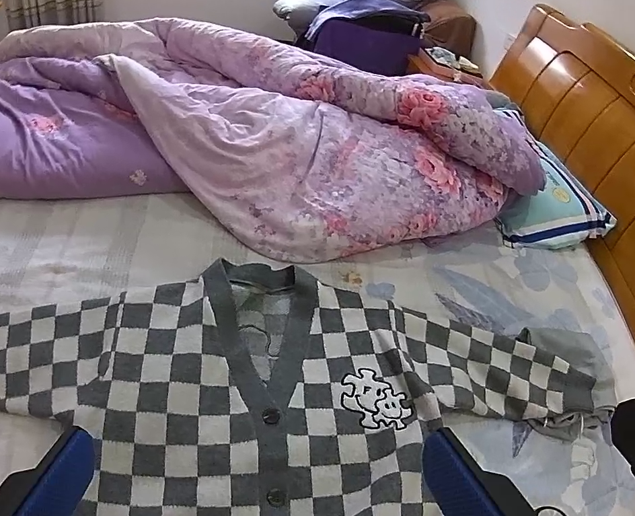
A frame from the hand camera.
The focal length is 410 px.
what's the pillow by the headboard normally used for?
resting your head on
Could you estimate how far the purple floral quilt at pixel <245, 130> is from the camera?
Around 34.2 in
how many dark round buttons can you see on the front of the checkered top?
two
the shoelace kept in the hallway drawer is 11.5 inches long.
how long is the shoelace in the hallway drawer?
it's 11.5 inches long.
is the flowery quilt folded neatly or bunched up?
it's loosely bunched up on the bed.
Estimate the camera's range to the point at <181, 444>.
Around 20.3 in
